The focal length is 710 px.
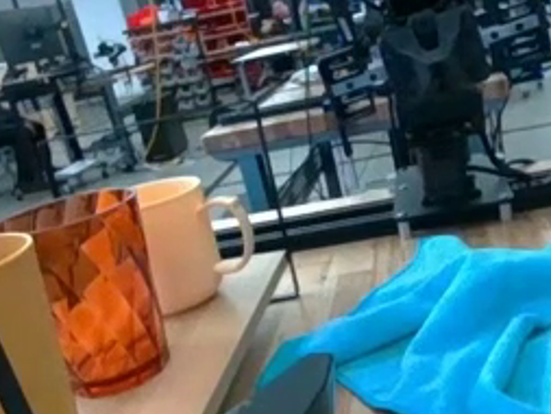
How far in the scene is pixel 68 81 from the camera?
4971 millimetres

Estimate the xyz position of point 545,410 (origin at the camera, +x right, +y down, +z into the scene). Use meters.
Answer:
(0.151, 0.114, 0.369)

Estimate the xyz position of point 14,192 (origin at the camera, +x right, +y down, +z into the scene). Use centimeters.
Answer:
(-163.9, -7.5, 486.5)

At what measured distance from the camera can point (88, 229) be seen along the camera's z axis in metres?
0.435

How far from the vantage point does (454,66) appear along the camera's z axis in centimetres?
60.5

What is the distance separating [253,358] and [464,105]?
34.3 centimetres

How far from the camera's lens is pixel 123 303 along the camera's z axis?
452 mm

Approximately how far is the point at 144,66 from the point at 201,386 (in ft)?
15.349

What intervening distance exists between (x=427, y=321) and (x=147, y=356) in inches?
7.42

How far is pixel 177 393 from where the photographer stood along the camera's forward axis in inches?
17.13

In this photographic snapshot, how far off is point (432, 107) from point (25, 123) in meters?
4.532

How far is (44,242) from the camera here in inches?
16.70

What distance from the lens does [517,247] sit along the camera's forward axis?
63.7cm

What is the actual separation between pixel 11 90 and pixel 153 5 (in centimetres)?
104.4

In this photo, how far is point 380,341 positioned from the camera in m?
0.508

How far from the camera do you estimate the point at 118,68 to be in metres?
4.954

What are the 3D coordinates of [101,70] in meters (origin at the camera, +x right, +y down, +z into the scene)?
(-1.107, -0.878, 4.960)
